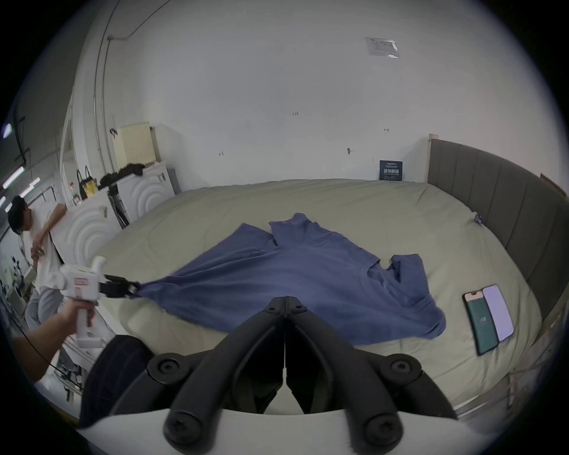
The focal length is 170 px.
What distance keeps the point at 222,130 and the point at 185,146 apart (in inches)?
17.36

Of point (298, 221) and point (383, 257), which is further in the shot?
point (298, 221)

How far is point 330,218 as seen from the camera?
59.1 cm

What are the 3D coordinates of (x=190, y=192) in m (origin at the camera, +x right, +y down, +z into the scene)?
(-0.795, -0.296, 1.256)

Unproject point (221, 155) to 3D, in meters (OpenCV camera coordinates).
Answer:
(-0.515, -0.595, 1.239)

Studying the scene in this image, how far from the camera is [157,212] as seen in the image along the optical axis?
0.954m

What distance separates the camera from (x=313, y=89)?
0.845m

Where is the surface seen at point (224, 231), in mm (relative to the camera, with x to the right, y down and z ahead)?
(-225, 15, 608)

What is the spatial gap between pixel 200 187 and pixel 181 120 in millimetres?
683

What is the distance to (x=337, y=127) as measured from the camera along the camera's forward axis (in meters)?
0.945

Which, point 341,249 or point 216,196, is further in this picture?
point 216,196

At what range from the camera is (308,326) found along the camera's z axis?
0.243 feet

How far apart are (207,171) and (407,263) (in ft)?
5.035

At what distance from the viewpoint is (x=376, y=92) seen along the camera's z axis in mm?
744

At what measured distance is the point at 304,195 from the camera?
820 mm

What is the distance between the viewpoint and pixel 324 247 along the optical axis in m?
0.443

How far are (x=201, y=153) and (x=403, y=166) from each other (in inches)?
63.48

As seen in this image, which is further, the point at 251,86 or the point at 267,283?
the point at 251,86

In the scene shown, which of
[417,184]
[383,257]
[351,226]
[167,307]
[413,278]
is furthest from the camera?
[417,184]

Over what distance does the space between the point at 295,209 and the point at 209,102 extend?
1164mm

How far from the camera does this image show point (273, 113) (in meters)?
0.990

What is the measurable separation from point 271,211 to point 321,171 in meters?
0.625

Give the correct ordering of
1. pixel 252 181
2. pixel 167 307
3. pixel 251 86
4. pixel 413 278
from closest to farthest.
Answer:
1. pixel 413 278
2. pixel 167 307
3. pixel 251 86
4. pixel 252 181
